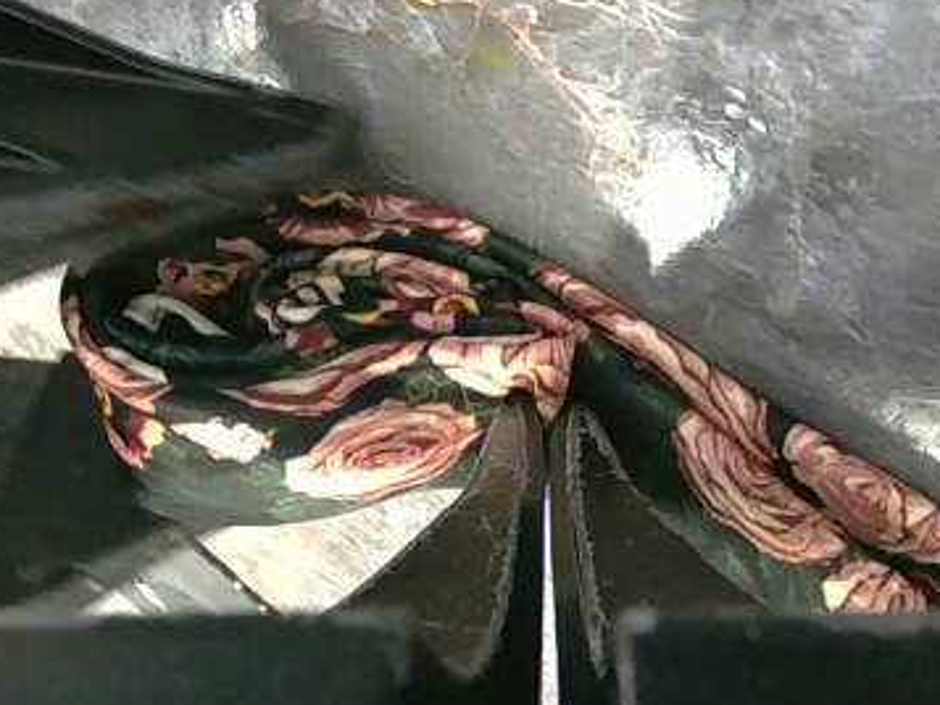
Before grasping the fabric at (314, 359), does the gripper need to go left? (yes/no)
yes
